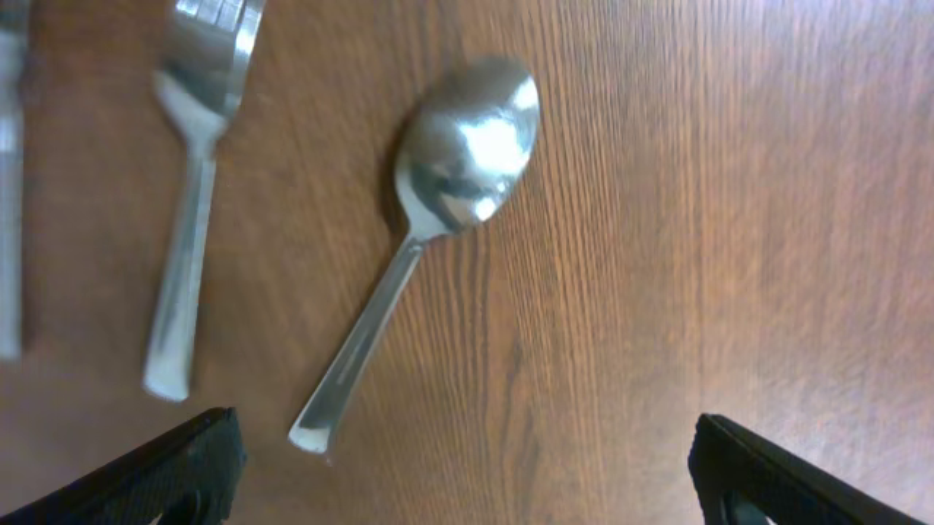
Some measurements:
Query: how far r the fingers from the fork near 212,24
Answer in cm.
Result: 15.7 cm
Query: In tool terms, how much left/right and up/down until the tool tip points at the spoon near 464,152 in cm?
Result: 0.0 cm right, 3.7 cm up
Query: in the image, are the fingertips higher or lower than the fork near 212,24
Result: lower
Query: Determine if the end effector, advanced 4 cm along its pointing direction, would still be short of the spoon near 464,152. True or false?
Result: true
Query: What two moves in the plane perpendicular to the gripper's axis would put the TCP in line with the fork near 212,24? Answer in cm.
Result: 8.6 cm left, 7.8 cm up
